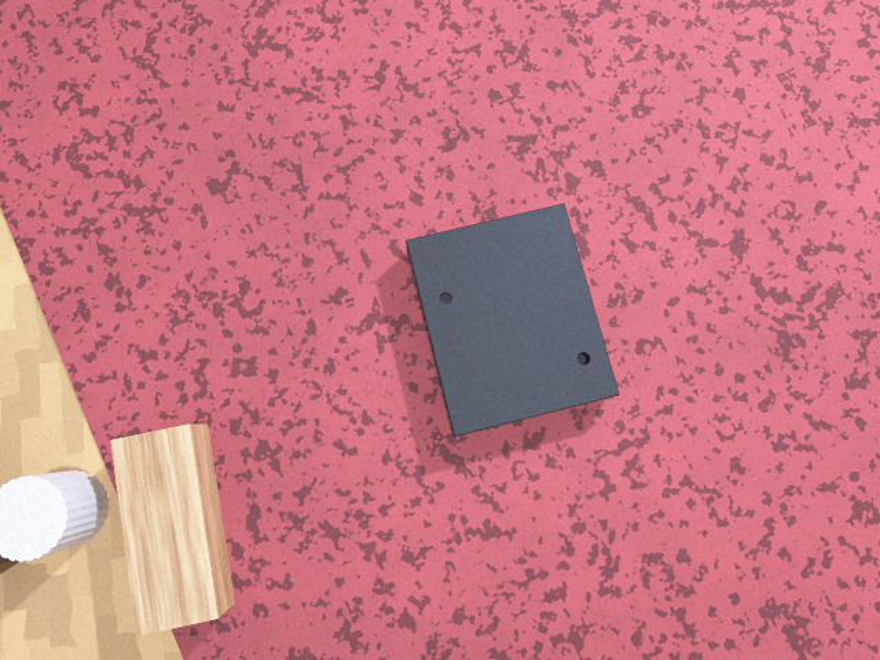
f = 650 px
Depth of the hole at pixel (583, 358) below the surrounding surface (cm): 0.7
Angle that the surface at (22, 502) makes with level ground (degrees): 0
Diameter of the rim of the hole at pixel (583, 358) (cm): 0.5
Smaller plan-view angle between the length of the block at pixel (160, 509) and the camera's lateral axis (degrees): 78
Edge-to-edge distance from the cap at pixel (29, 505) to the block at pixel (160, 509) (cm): 1.4
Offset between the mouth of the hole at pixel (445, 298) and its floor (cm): 0.3
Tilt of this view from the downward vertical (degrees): 9
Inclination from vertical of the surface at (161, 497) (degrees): 90
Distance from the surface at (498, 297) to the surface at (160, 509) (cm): 14.6
